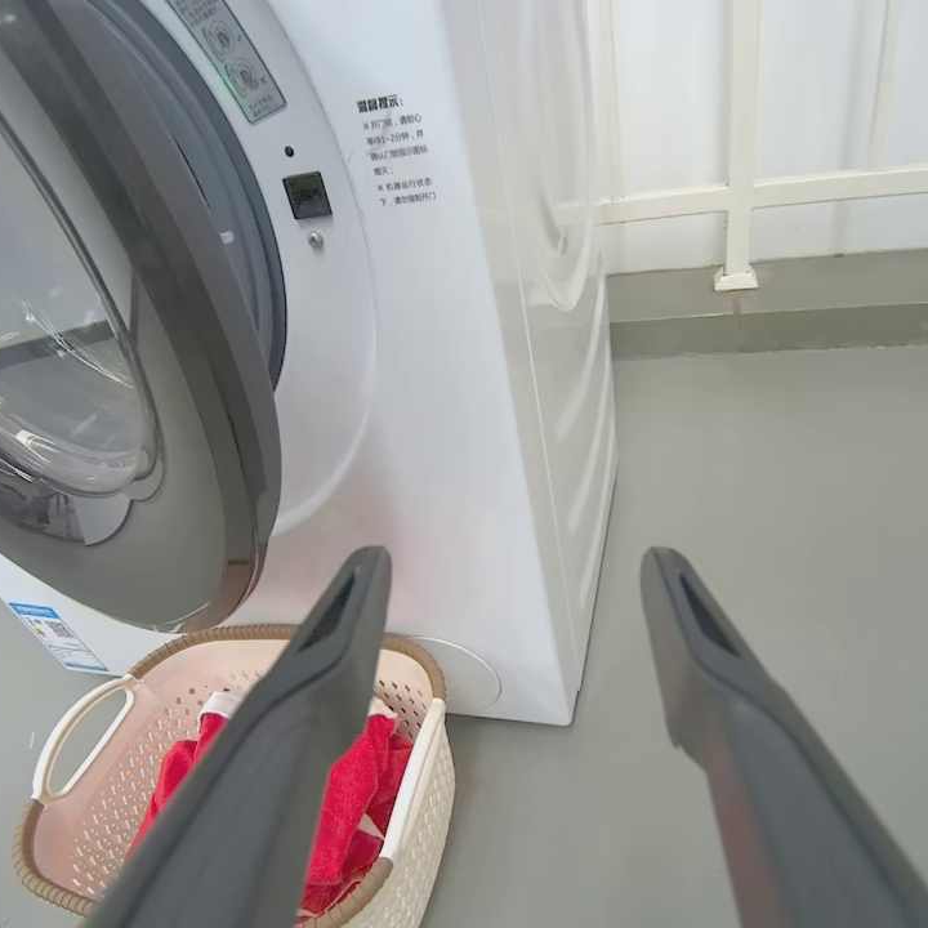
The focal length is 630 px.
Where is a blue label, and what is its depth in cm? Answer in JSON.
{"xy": [58, 633], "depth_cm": 66.8}
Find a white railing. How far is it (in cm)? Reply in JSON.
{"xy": [741, 179], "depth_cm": 100.2}
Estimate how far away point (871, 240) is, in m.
1.084
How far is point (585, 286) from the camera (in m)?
0.572
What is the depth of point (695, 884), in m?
0.422
